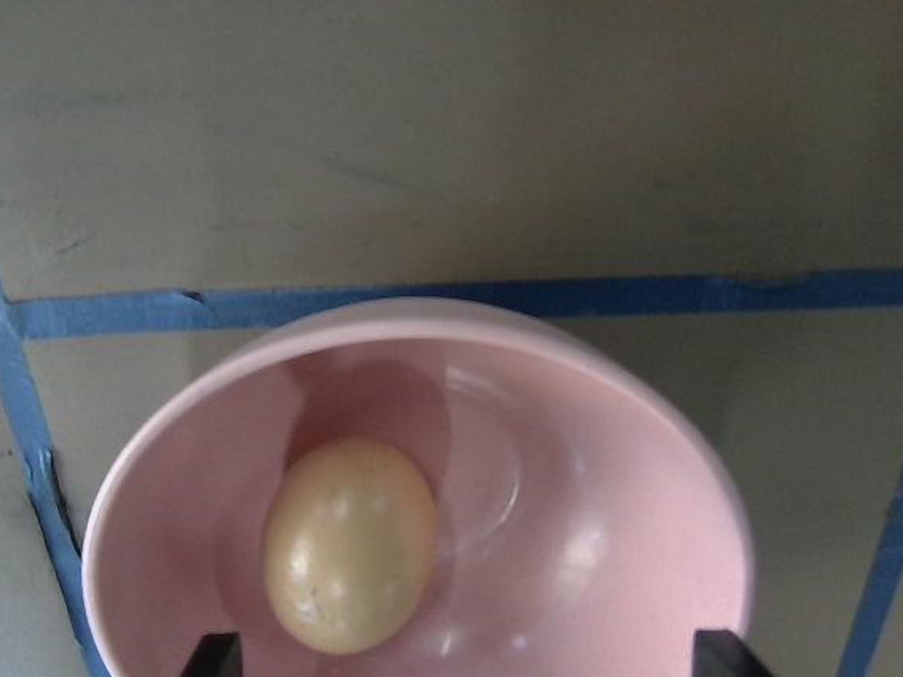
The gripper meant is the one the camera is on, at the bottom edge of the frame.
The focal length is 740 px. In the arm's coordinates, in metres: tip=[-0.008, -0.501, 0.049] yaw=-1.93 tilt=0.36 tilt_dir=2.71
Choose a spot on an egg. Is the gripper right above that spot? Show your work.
Egg: pixel (349, 526)
Spot straight below the gripper: (455, 524)
Error right in the image ≈ -0.025 m
Error up in the image ≈ 0.018 m
Image right, in the arm's axes = (cos(yaw), sin(yaw)) = (cos(-1.93), sin(-1.93)) = (-0.352, -0.936)
Image up, in the arm's axes = (-sin(yaw), cos(yaw)) = (0.936, -0.352)
Move = error right × image right + error up × image up = -0.025 × (-0.352, -0.936) + 0.018 × (0.936, -0.352) = (0.026, 0.017) m
Target = tip + move = (-0.008, -0.501) + (0.026, 0.017) = (0.018, -0.484) m
Distance to move = √(0.026² + 0.017²) = 0.031 m
Lined up (within 0.02 m)? 0.031 ≥ 0.02, so no
